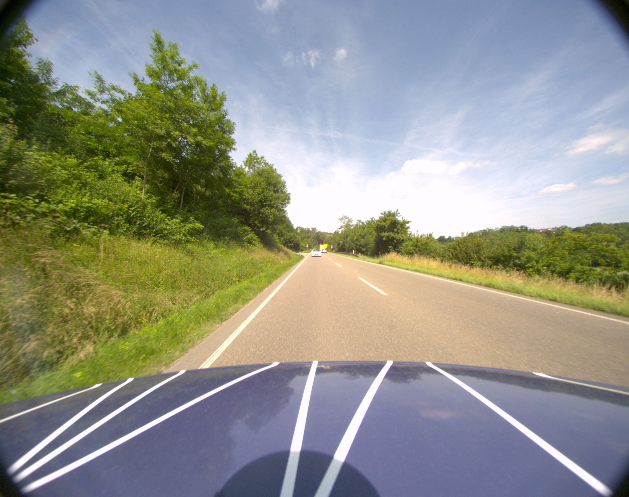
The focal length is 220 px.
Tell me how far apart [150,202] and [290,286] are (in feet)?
25.2

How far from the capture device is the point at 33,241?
4.87 m

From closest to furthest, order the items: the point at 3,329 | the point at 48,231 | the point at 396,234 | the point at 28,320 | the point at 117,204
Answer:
the point at 3,329
the point at 28,320
the point at 48,231
the point at 117,204
the point at 396,234

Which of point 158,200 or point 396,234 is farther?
point 396,234

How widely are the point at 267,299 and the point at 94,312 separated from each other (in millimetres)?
4191

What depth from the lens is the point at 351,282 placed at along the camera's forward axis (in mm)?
10833

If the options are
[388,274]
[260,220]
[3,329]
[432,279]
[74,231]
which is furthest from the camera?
[260,220]

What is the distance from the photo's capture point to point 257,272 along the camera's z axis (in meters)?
14.3

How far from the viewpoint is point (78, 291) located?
15.7ft

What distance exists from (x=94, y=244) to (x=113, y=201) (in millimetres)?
3328

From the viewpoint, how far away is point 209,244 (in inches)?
552

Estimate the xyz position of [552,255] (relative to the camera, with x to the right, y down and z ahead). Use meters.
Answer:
(15.44, 0.28, 14.39)

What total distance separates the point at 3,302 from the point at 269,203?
23.4 m

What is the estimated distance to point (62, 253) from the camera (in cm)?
562

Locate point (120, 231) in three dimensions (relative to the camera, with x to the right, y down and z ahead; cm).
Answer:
(-722, -72, 815)

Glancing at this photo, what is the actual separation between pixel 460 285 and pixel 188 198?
62.6ft

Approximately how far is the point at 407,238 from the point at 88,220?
96.3 ft

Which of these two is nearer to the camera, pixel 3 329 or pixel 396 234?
pixel 3 329

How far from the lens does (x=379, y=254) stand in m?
33.7

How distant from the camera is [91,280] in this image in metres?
5.23

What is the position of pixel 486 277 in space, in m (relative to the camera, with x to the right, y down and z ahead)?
(9.40, 1.49, 12.15)

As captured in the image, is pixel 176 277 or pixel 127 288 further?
pixel 176 277

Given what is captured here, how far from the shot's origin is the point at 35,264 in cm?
443
